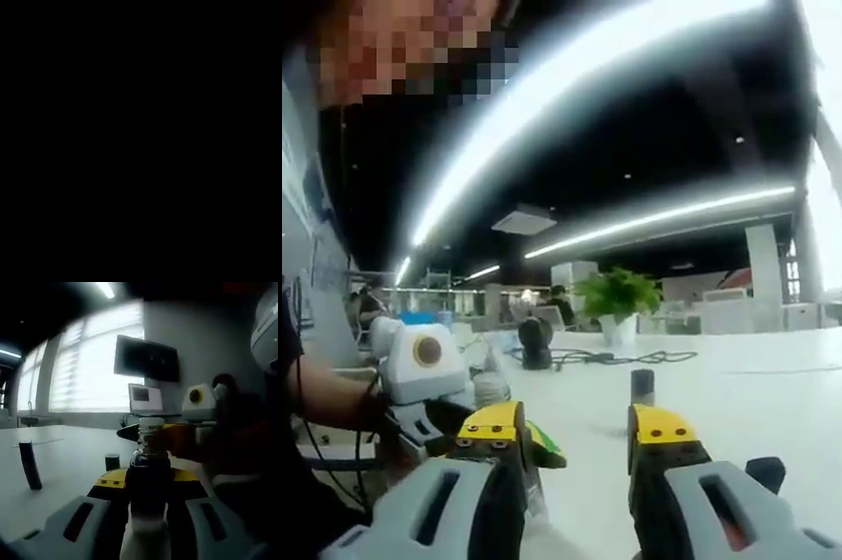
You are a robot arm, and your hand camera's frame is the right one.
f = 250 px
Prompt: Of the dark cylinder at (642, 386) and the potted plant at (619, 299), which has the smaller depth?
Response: the dark cylinder

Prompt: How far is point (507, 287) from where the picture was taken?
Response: 216 inches

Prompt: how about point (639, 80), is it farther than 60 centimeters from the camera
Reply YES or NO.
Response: YES

